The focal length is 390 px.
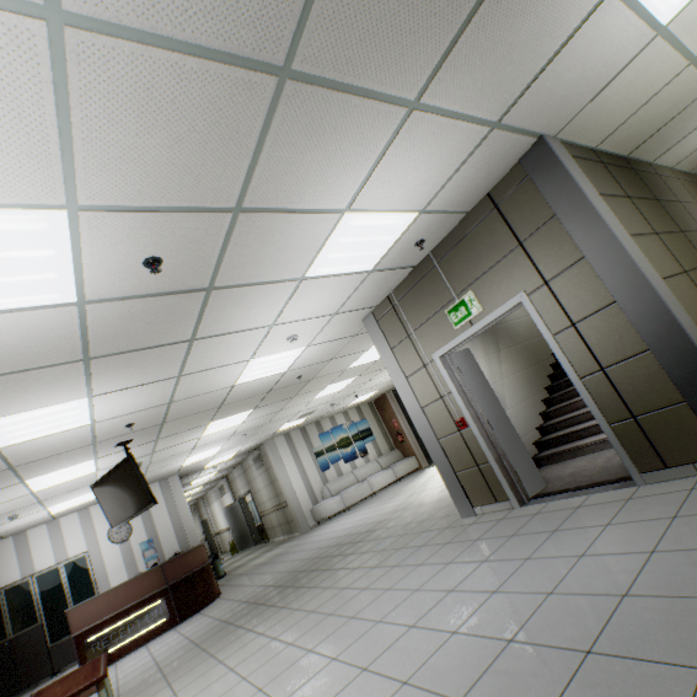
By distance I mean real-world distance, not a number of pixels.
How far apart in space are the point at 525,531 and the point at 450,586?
102 cm

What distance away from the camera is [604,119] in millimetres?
4020

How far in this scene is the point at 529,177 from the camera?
3.96 meters

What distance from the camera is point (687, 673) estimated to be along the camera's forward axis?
1579 mm

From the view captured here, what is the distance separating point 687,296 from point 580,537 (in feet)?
8.13

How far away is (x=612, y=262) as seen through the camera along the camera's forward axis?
351 cm

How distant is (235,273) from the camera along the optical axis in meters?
3.59

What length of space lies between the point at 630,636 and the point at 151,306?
3938mm

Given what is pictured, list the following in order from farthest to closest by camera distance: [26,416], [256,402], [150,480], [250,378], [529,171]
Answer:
1. [150,480]
2. [256,402]
3. [250,378]
4. [26,416]
5. [529,171]

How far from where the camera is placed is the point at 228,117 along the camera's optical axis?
86.7 inches

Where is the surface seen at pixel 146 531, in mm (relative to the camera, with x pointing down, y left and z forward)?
(5092, 5586, 10794)

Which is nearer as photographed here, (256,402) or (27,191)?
(27,191)

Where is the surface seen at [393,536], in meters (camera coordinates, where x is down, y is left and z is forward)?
(3.09, -0.75, 6.37)

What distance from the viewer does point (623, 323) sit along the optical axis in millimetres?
3555

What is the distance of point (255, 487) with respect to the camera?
15.4 meters

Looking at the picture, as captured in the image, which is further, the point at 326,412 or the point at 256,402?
the point at 326,412

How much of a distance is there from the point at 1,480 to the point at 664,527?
792 cm

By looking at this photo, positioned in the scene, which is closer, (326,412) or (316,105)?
(316,105)

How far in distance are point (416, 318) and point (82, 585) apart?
33.5 feet

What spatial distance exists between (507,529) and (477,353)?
11.3ft

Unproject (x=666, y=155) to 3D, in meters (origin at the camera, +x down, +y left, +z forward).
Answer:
(-2.76, -4.57, 5.70)

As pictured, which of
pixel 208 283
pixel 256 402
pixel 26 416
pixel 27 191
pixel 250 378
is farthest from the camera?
pixel 256 402

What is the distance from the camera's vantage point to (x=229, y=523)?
17.7 meters
